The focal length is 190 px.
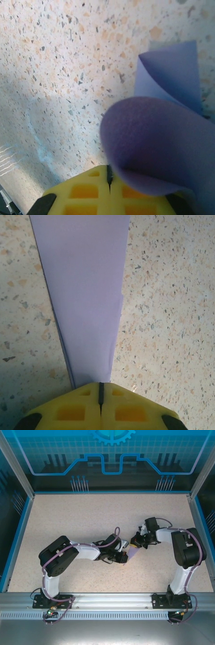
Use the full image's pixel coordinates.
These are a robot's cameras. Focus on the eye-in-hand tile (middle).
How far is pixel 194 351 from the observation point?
0.518 feet

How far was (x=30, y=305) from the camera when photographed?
0.075 metres

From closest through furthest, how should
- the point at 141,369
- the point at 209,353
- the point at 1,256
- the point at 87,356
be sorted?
the point at 1,256 < the point at 87,356 < the point at 141,369 < the point at 209,353

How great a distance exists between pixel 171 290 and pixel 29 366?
4.27 inches

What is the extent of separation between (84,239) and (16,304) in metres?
0.046

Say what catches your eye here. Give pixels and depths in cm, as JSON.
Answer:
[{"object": "speckled table", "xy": [185, 330], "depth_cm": 14.9}]

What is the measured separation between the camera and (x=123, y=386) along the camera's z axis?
0.107m

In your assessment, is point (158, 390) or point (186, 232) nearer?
point (158, 390)

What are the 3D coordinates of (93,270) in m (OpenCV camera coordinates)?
(-0.007, -0.026, 0.094)

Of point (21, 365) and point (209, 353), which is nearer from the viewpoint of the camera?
point (21, 365)

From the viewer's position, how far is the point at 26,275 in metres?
0.074

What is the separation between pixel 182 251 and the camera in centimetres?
14.6

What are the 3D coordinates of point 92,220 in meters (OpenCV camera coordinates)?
(-0.008, -0.051, 0.094)

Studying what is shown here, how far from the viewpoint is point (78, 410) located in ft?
0.228

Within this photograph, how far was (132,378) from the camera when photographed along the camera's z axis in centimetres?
11.2

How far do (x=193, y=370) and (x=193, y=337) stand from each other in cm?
2.7

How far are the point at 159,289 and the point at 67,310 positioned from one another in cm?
7.1

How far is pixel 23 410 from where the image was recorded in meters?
0.073
